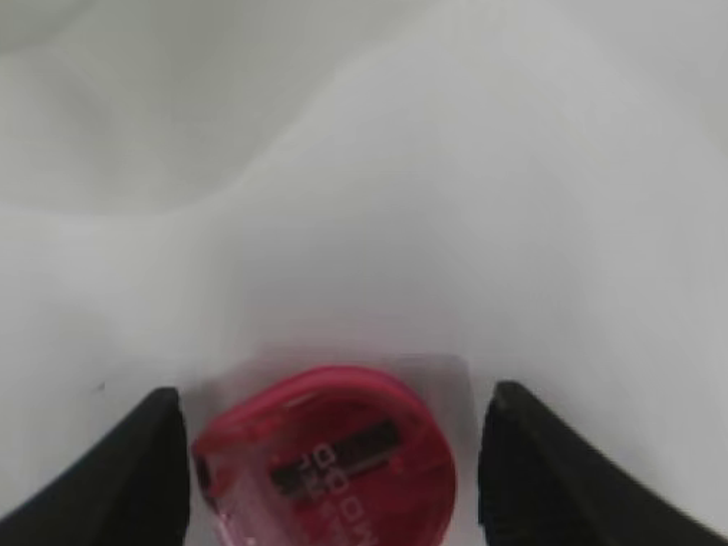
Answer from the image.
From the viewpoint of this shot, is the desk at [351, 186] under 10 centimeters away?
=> No
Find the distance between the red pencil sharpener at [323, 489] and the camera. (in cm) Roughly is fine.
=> 11 centimeters
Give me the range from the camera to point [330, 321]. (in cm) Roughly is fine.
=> 13 centimeters
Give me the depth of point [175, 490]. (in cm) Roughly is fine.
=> 11 centimeters
